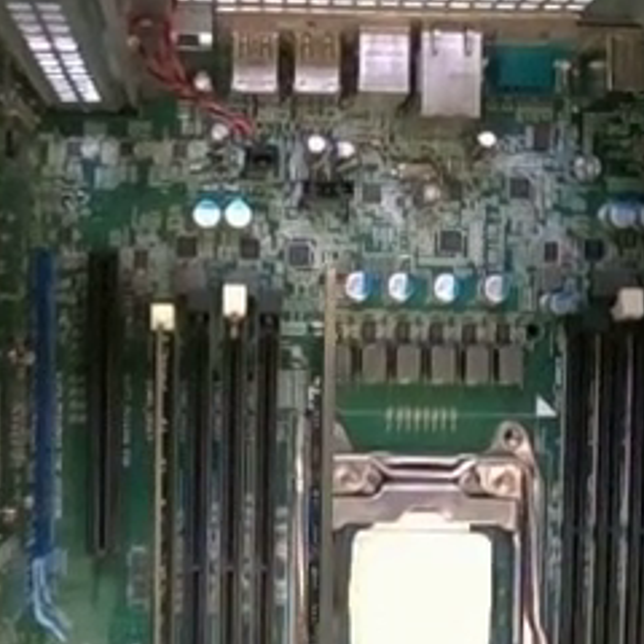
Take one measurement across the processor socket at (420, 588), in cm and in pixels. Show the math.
Actual span ≈ 5.9 cm
Endpoints: (347, 588), (540, 588)
Span in pixels = 540 − 347 = 193 px
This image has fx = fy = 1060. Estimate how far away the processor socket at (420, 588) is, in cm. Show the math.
Depth = focal length × actual span / span in pixels = 1060 × 5.9 / 193 = 32.4 cm
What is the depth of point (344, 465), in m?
0.317
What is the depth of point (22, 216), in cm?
28.4
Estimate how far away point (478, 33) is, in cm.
28.8
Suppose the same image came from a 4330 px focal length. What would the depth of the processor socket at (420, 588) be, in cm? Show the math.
Depth = focal length × actual span / span in pixels = 4330 × 5.9 / 193 = 132.4 cm
